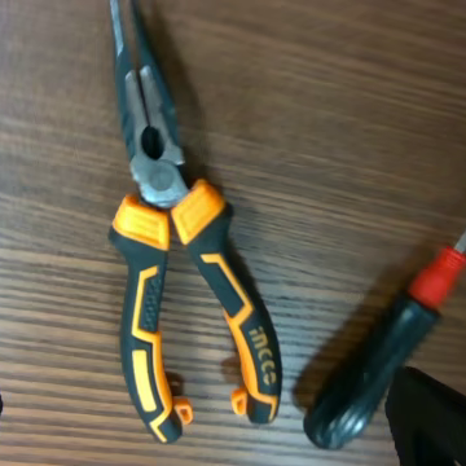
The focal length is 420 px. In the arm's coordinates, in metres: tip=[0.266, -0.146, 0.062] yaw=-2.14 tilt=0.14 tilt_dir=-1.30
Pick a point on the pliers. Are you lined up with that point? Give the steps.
Pliers: at (196, 206)
Where the gripper would land: (177, 262)
Offset right in the image: about 0.005 m
Offset up in the image: about 0.027 m
Image right, in the arm's axes = (cos(yaw), sin(yaw)) = (cos(-2.14), sin(-2.14)) = (-0.539, -0.842)
Image up, in the arm's axes = (-sin(yaw), cos(yaw)) = (0.842, -0.539)
Move = offset right * image right + offset up * image up = 0.005 * (-0.539, -0.842) + 0.027 * (0.842, -0.539) = (0.020, -0.019) m
Goal = tip + move = (0.266, -0.146) + (0.020, -0.019) = (0.286, -0.165) m
Distance to move = sqrt(0.020^2 + (-0.019)^2) = 0.028 m
Lined up (within 0.02 m)? 0.028 >= 0.02, so no
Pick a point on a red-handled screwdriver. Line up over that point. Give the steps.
Red-handled screwdriver: at (337, 418)
Where the gripper would land: (177, 262)
Offset right in the image: about 0.062 m
Offset up in the image: about -0.062 m
Image right, in the arm's axes = (cos(yaw), sin(yaw)) = (cos(-2.14), sin(-2.14)) = (-0.539, -0.842)
Image up, in the arm's axes = (-sin(yaw), cos(yaw)) = (0.842, -0.539)
Move = offset right * image right + offset up * image up = 0.062 * (-0.539, -0.842) + (-0.062) * (0.842, -0.539) = (-0.086, -0.019) m
Goal = tip + move = (0.266, -0.146) + (-0.086, -0.019) = (0.180, -0.165) m
Distance to move = sqrt((-0.086)^2 + (-0.019)^2) = 0.088 m
Lined up to begin with (within 0.02 m)? 0.088 >= 0.02, so no
